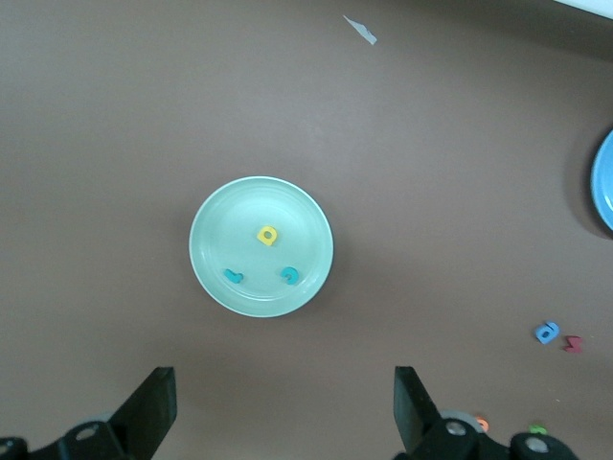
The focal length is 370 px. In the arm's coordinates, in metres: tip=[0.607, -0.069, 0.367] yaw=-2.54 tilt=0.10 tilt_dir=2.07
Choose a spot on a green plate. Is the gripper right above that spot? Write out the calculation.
Green plate: pixel (260, 247)
Going straight down, the gripper lands at: (304, 229)
Offset right in the image: about -0.064 m
Offset up in the image: about -0.025 m
Image right, in the arm's axes = (cos(yaw), sin(yaw)) = (cos(-2.54), sin(-2.54)) = (-0.824, -0.566)
Image up, in the arm's axes = (-sin(yaw), cos(yaw)) = (0.566, -0.824)
Move = offset right * image right + offset up * image up = -0.064 * (-0.824, -0.566) + (-0.025) * (0.566, -0.824) = (0.039, 0.057) m
Goal = tip + move = (0.607, -0.069) + (0.039, 0.057) = (0.646, -0.012) m
Distance to move = sqrt(0.039^2 + 0.057^2) = 0.069 m
Lined up (within 0.02 m)? 0.069 >= 0.02, so no
